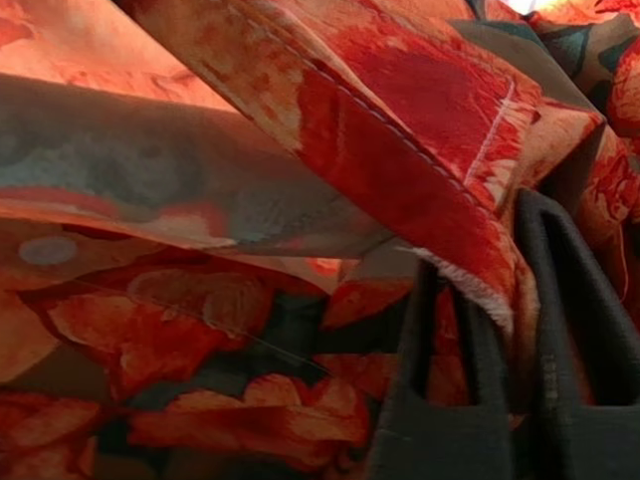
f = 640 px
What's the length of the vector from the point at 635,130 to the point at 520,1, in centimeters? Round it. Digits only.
9
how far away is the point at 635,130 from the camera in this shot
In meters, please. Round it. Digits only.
0.25
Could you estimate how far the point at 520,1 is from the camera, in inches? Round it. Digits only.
12
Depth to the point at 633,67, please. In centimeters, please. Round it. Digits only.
26
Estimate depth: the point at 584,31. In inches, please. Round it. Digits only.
11
